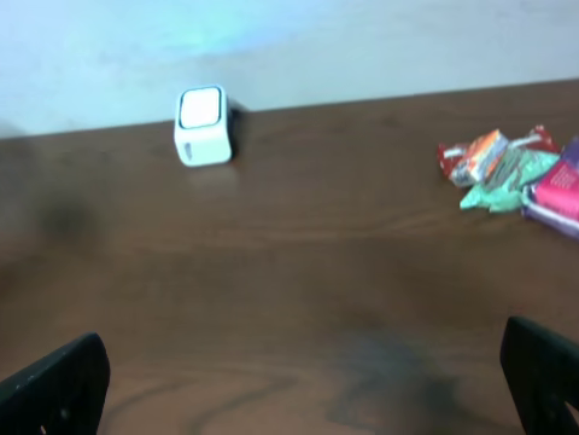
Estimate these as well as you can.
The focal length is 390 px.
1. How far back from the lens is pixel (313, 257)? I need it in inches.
19.4
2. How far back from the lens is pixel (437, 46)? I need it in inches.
25.9
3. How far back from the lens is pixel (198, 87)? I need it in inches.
26.7
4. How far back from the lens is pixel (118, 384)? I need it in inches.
16.4
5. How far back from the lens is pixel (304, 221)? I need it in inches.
21.2
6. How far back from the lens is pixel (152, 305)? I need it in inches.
19.0
